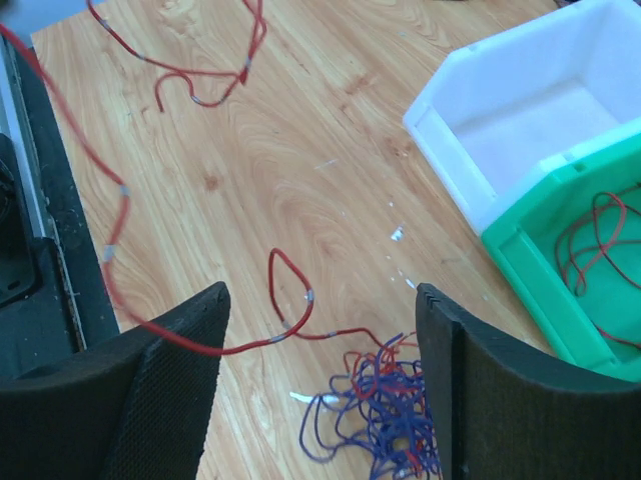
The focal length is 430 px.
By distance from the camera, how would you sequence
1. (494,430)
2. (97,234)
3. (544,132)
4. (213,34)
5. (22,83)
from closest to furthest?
(494,430) < (544,132) < (97,234) < (213,34) < (22,83)

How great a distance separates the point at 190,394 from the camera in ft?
0.359

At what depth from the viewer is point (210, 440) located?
0.295 meters

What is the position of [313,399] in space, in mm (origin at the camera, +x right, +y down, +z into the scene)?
(-4, 109, 294)

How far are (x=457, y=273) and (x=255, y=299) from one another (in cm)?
15.4

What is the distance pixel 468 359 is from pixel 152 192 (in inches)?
14.54

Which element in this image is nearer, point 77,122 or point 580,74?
point 580,74

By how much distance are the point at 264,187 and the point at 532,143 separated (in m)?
0.232

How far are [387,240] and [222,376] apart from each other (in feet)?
0.522

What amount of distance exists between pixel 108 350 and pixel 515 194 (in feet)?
0.835

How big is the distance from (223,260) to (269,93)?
0.182 metres

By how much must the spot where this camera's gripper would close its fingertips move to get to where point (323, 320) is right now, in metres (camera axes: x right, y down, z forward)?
(0.001, 0.041, 0.170)

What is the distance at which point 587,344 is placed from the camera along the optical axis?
0.241 metres

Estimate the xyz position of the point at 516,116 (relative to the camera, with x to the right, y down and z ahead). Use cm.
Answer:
(17.2, -10.9, 36.8)

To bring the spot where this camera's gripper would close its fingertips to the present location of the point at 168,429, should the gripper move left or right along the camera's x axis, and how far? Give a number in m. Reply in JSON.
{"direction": "left", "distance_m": 0.034}

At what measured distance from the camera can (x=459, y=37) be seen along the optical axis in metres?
0.424

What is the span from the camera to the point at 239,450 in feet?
0.947

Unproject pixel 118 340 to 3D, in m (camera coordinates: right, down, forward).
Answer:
(-0.044, 0.022, 0.095)

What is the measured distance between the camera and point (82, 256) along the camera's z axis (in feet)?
1.296

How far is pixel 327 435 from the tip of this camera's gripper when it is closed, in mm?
174

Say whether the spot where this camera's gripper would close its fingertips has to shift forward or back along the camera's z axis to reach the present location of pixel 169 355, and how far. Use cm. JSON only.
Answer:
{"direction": "back", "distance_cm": 5.3}

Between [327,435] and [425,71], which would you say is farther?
[425,71]

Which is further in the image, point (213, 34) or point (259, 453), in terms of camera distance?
point (213, 34)

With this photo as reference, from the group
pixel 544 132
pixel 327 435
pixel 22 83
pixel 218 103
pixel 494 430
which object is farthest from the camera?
pixel 22 83

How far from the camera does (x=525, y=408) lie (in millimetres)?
61

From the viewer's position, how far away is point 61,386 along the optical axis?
0.205 ft

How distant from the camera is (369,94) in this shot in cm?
41.0
